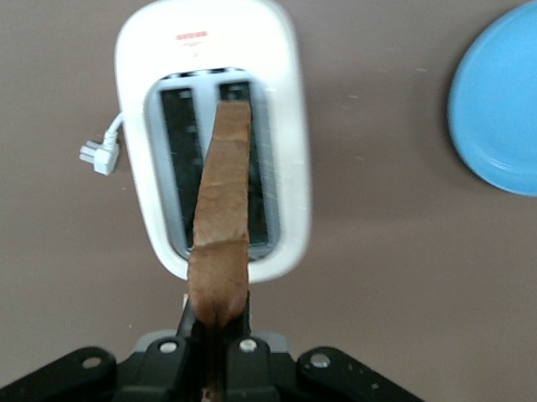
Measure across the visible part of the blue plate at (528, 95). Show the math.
True size ≈ 19.2 cm
Opposite edges: (522, 5), (522, 195)
Size in pixels = 195 − 5 = 190 px
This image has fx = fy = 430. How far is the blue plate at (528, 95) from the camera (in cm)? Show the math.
Distance from the camera = focal length × true size ÷ size in pixels = 430 × 19.2 ÷ 190 = 43.5 cm
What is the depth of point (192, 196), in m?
0.336
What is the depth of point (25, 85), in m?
0.475
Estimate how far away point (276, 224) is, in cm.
32.4
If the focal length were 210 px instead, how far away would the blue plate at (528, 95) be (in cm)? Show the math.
Distance from the camera = focal length × true size ÷ size in pixels = 210 × 19.2 ÷ 190 = 21.2 cm
